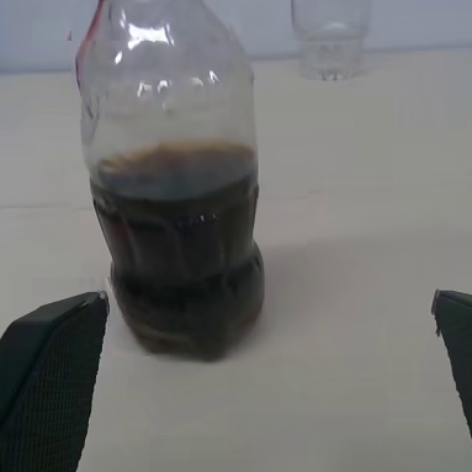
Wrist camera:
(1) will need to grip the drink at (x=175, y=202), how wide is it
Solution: 5.6 cm.
